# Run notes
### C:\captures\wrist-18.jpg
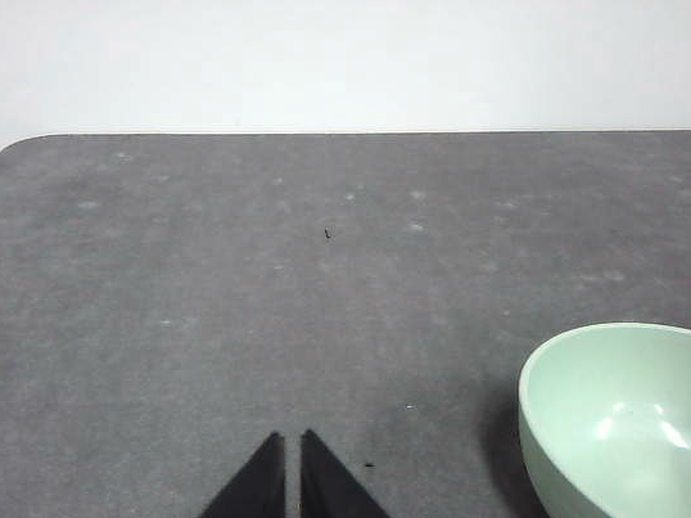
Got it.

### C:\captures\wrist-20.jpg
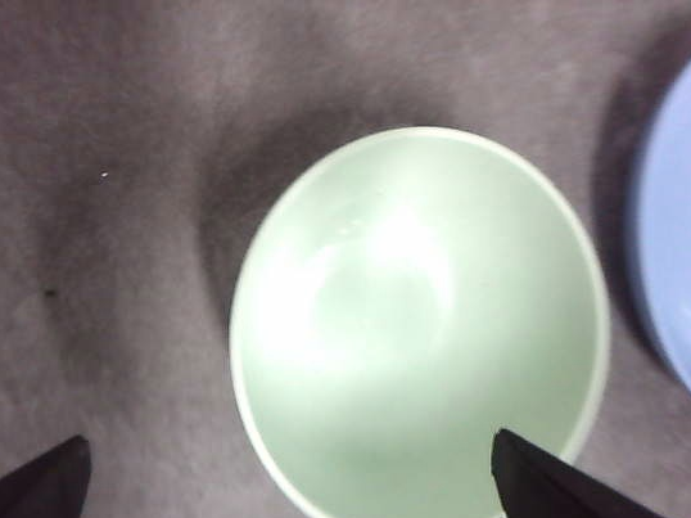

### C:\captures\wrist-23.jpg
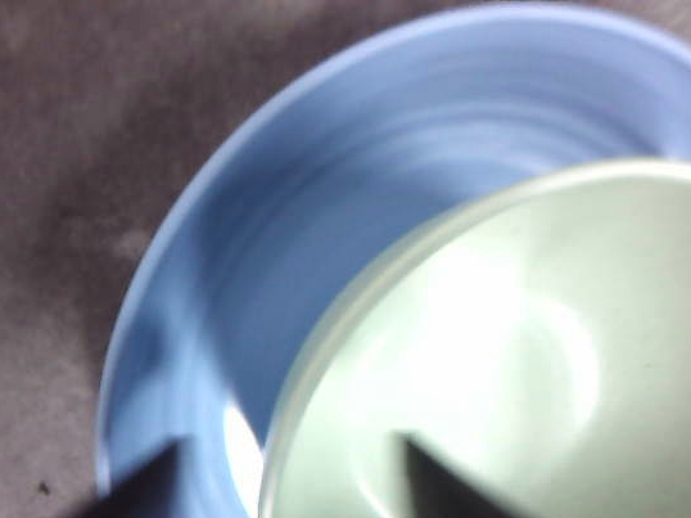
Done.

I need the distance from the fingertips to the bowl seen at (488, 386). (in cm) Approximately 6.7 cm
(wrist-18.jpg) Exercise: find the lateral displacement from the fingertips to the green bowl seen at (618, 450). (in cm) 14.8 cm to the right
